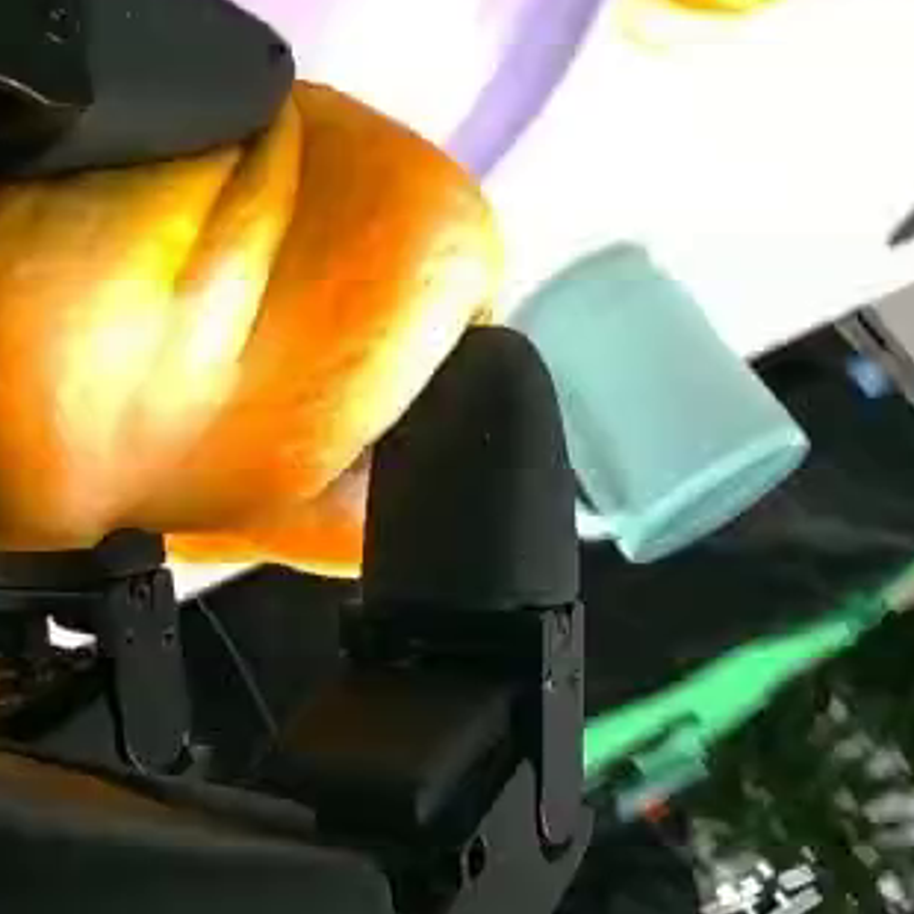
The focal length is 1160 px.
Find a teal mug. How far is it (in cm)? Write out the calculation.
Location: (682, 437)
Edges: (537, 289), (725, 524)
Apparent span = √((725 - 537)² + (524 - 289)²) = 301 px
True span ≈ 11.1 cm
Depth = focal length × true span / apparent span = 1160 × 11.1 / 301 = 42.8 cm
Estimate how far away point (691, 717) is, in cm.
110.8
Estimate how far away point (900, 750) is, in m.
3.81
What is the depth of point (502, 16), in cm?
25.1
